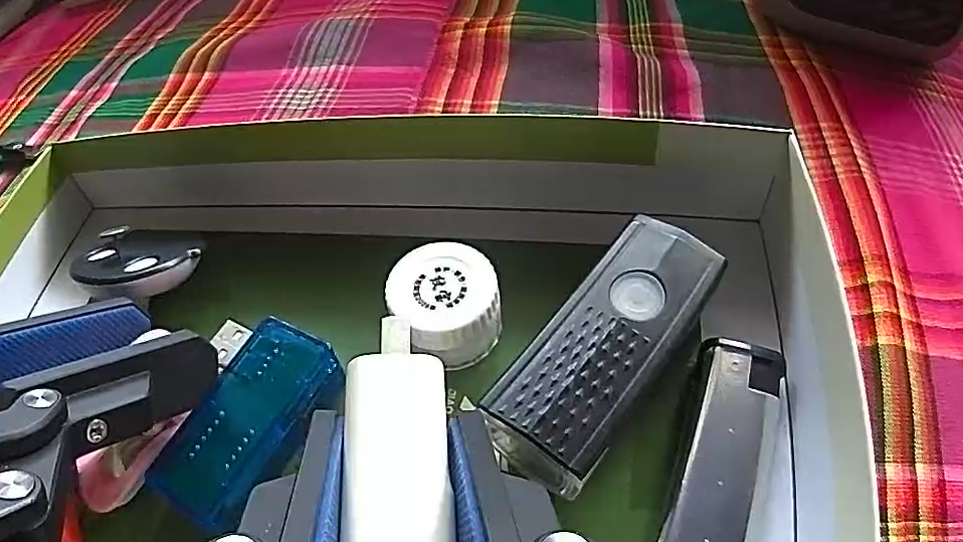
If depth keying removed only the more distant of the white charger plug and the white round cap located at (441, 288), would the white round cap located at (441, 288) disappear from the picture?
Yes.
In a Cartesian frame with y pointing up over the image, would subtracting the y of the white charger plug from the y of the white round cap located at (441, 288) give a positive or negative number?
Positive.
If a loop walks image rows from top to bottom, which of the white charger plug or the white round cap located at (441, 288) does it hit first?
The white round cap.
